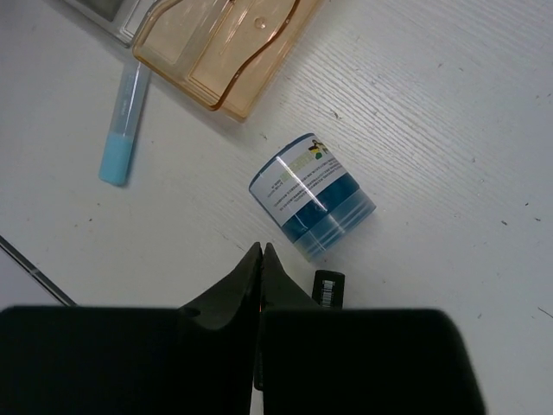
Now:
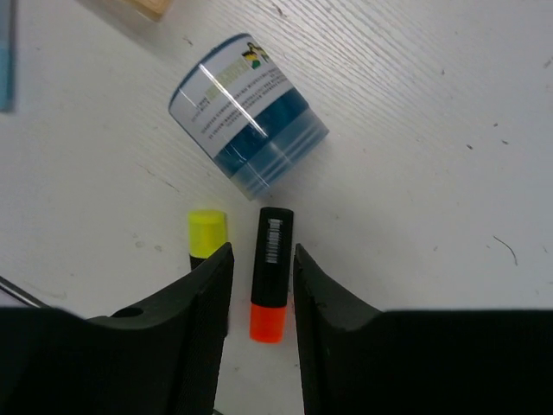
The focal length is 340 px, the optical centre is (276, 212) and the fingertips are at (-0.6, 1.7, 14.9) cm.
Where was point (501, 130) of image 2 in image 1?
[533, 209]
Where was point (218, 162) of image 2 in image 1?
[285, 229]
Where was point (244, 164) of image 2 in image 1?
[306, 232]
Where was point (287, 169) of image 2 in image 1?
[340, 237]
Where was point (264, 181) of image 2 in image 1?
[322, 246]
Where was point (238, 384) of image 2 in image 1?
out of view
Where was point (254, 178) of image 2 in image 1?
[313, 243]
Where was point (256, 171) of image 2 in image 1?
[315, 237]
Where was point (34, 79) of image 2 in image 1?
[145, 163]
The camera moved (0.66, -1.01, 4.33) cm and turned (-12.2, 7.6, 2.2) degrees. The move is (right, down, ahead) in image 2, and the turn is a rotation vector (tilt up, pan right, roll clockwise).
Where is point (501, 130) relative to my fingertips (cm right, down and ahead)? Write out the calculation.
Same point in image 1: (533, 209)
Lens distortion: small
Corrected for the turn = (533, 209) rotated by (12.2, -7.6, -2.2) degrees = (472, 130)
Parallax in x = 472 − 501 = -29 px
Pixels from centre = 472 − 276 = 196 px
Depth = (focal length × move right − pixels from centre × move ahead) ÷ parallax = (340 × 0.66 − 196 × 4.33) ÷ (-29) = (224.4 − 848.68) ÷ (-29) = -624.28 ÷ (-29) = 21.5 cm
Right of the camera ≈ 14.4 cm
Down from the camera ≈ -5.3 cm
Offset = (right, down, depth) − fingertips = (14.4, -5.3, 21.5) − (-0.6, 1.7, 14.9) = (15.0, -7.0, 6.6) cm
Between the fingers? no
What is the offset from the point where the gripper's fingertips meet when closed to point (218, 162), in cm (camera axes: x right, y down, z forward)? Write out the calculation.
Same point in image 1: (285, 229)
Lens distortion: small
Corrected for the turn = (285, 229) rotated by (12.2, -7.6, -2.2) degrees = (239, 156)
Parallax in x = 239 − 218 = 21 px
Pixels from centre = 239 − 276 = -37 px
Depth = (focal length × move right − pixels from centre × move ahead) ÷ parallax = (340 × 0.66 − (-37) × 4.33) ÷ 21 = (224.4 − (-160.21)) ÷ 21 = 384.61 ÷ 21 = 18.3 cm
Right of the camera = (x − centre x) × depth ÷ focal length = (218 − 276) × 18.3 ÷ 340 = -3.1 cm
Down from the camera = (y − centre y) × depth ÷ focal length = (162 − 212) × 18.3 ÷ 340 = -2.7 cm
Offset = (right, down, depth) − fingertips = (-3.1, -2.7, 18.3) − (-0.6, 1.7, 14.9) = (-2.5, -4.4, 3.4) cm
Between the fingers? no
